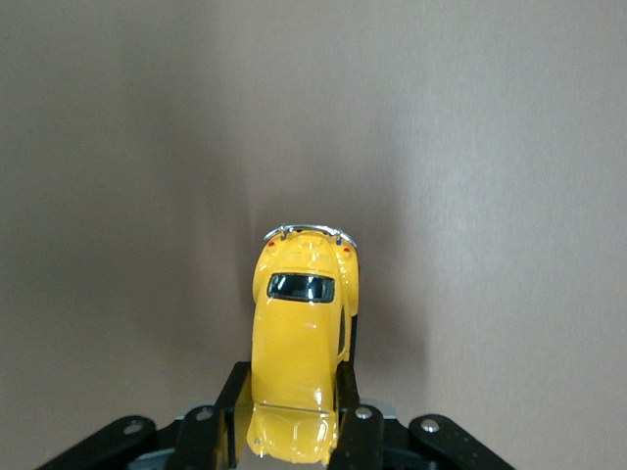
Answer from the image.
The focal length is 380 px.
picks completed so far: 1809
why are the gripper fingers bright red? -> They're black, not red.
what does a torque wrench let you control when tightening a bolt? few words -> How much torque is applied
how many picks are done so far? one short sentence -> 1809 picks have been completed so far.
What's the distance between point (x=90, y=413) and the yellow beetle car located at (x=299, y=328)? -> 13.7 cm.
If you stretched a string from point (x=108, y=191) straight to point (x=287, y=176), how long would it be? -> 8.9 cm.
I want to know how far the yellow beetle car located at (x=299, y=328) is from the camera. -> 14.4 cm.
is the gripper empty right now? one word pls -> No
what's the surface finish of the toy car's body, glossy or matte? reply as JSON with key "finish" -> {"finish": "glossy"}
